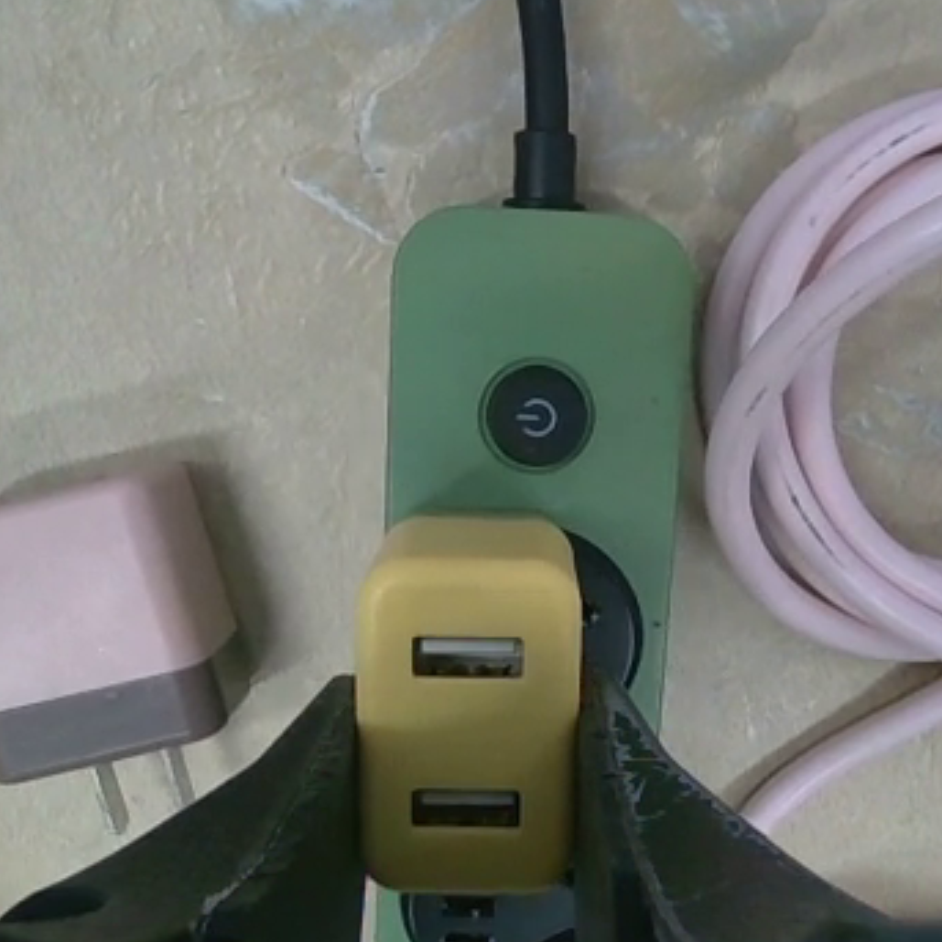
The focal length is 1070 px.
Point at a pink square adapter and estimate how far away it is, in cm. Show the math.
Position in the image: (89, 619)
Edge pixels: (49, 489), (125, 756)
Span in pixels = sqrt((125 - 49)^2 + (756 - 489)^2) = 278 px
Physical span ≈ 4.1 cm
Distance from the camera = focal length * physical span / span in pixels = 1070 * 4.1 / 278 = 15.8 cm
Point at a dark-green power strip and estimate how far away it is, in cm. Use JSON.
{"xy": [545, 300], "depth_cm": 14.6}
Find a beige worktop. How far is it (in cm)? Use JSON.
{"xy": [61, 12], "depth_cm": 16.2}
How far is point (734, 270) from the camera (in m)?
0.169
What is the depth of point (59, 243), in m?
0.169
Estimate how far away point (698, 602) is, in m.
0.186
